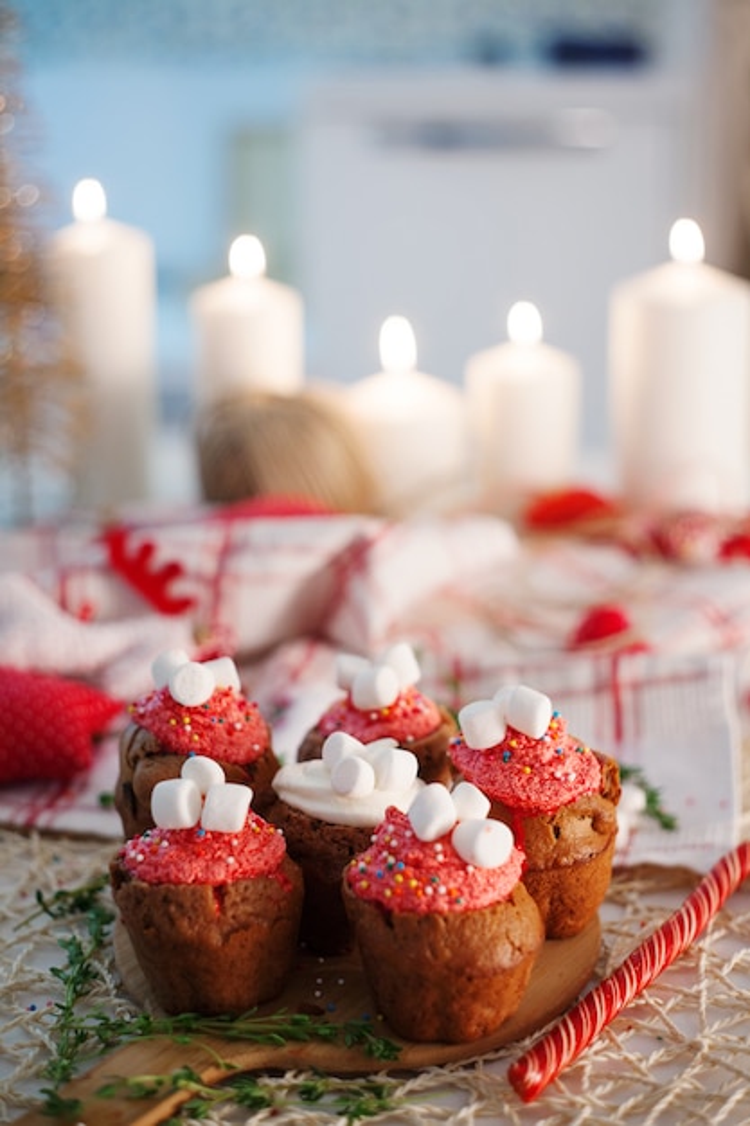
Measured along its longest side, the white frosted cupcake located at column 337, row 822 is about 73 mm.
The estimate for the length of the white lit candle located at column 110, row 342 is 199 mm.
The true length of the frosting swirl located at column 427, row 873, not its pixel size, is 55 mm.
